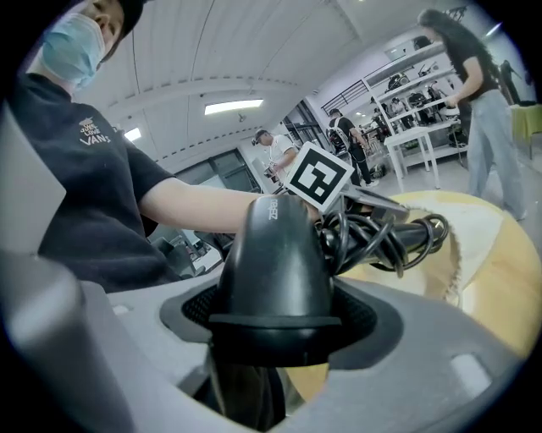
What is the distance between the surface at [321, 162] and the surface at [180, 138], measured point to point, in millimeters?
3437
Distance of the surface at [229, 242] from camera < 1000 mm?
Nope.
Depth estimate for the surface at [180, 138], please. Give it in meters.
2.263
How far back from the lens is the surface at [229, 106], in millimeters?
1795
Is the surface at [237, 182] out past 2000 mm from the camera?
Yep.
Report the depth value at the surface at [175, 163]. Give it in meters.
2.828
